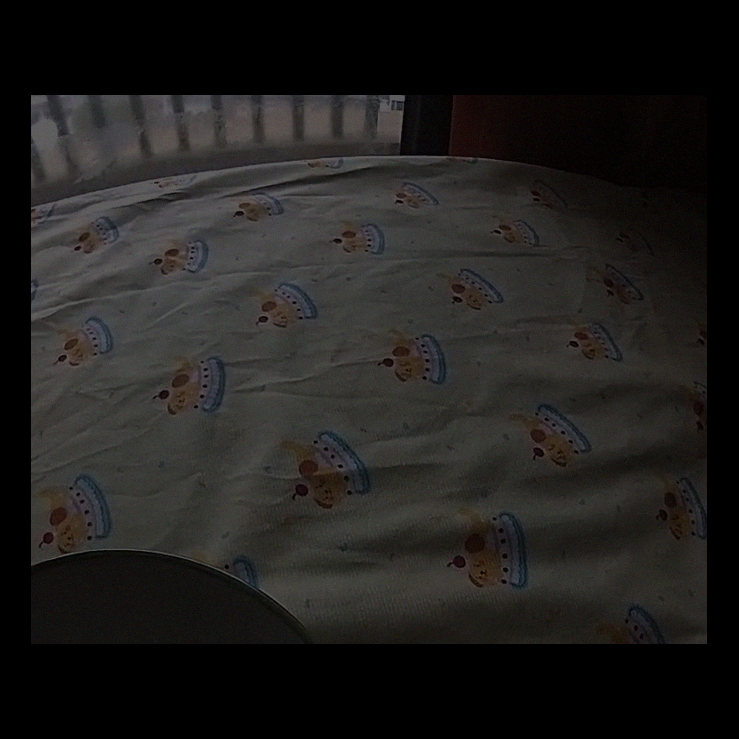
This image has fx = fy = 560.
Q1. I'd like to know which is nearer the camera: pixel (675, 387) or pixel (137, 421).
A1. Pixel (137, 421)

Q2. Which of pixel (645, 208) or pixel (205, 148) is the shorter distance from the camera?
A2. Pixel (645, 208)

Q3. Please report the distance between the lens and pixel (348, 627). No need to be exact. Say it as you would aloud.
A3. Twenty centimetres

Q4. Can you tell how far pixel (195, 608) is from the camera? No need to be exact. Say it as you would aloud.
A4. Twelve centimetres

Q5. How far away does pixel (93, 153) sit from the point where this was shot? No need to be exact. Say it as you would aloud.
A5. One hundred eighty centimetres

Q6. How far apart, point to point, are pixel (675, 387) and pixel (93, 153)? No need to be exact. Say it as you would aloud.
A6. Two hundred six centimetres

